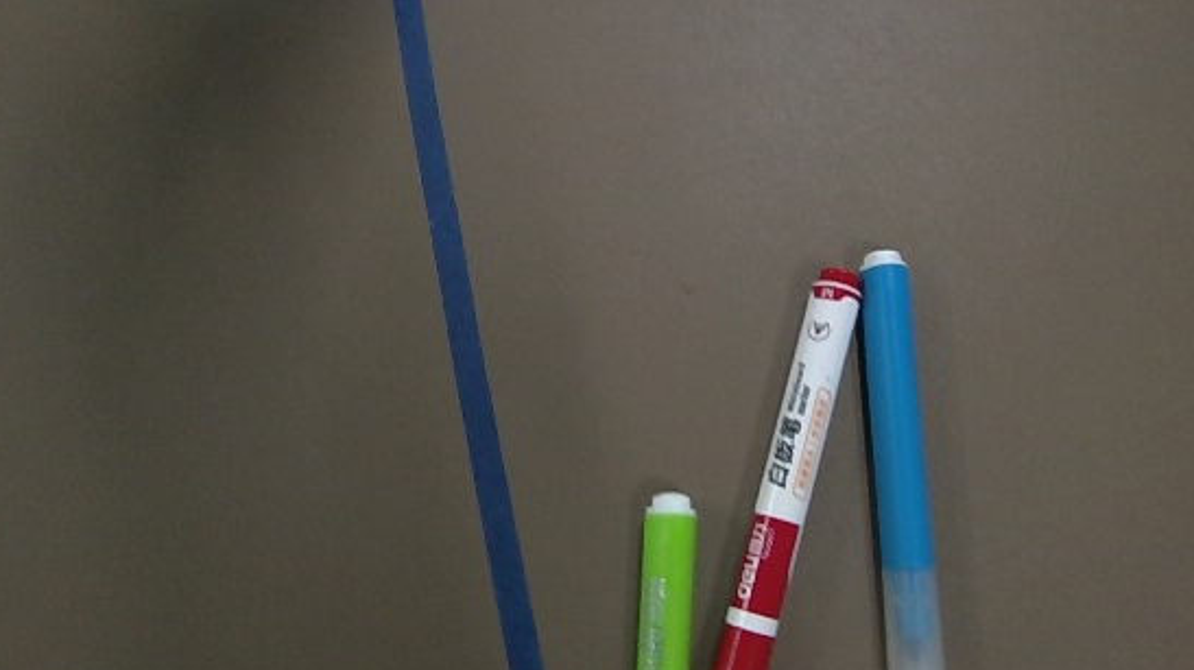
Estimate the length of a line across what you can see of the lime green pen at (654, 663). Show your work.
Physical size ≈ 1.5 cm
Edge pixels: (635, 662), (687, 665)
Apparent size = √((687 - 635)² + (665 - 662)²) = 52 px
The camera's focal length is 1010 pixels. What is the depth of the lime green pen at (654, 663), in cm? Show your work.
Depth = focal length · physical size / apparent size = 1010 · 1.5 / 52 = 29.1 cm
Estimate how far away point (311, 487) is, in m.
0.317
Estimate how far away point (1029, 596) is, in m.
0.299
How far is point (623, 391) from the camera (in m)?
0.320
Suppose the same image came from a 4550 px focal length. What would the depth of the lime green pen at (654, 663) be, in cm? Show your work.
Depth = focal length · physical size / apparent size = 4550 · 1.5 / 52 = 131.2 cm
